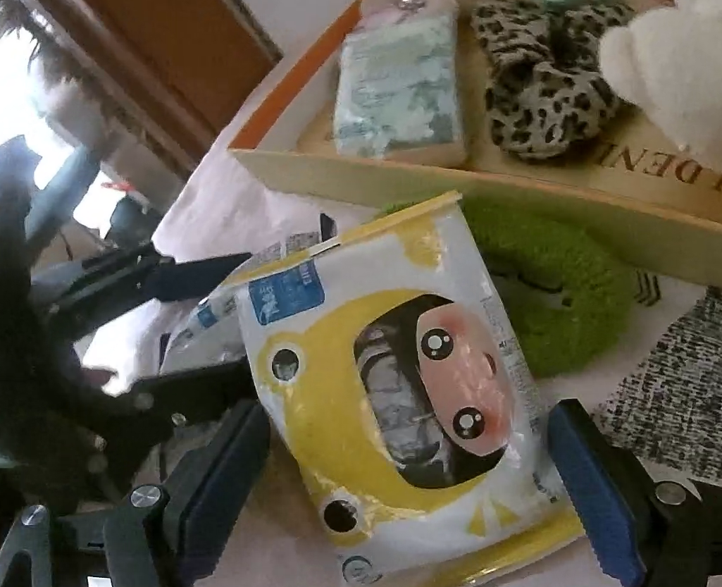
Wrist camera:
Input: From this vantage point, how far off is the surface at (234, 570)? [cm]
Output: 13.7
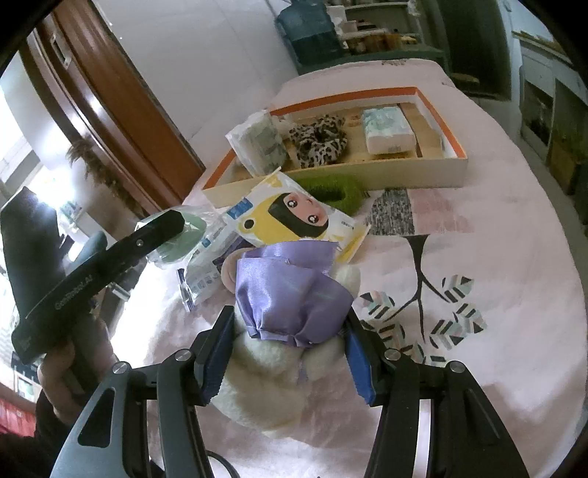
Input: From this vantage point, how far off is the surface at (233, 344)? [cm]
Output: 9.9
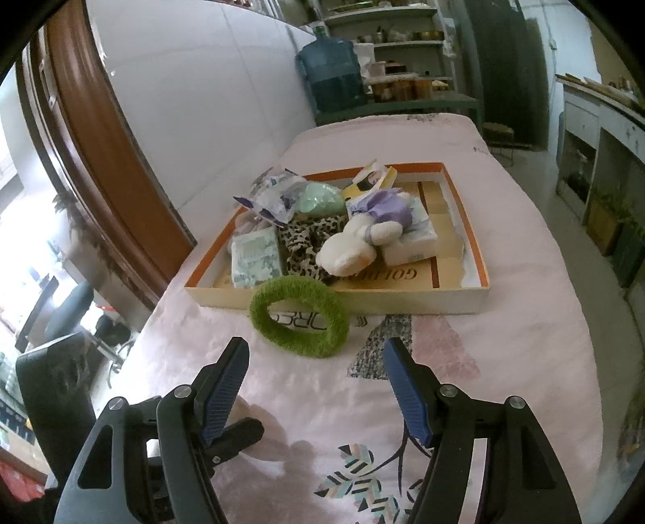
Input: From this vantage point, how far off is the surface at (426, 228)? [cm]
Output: 20.8
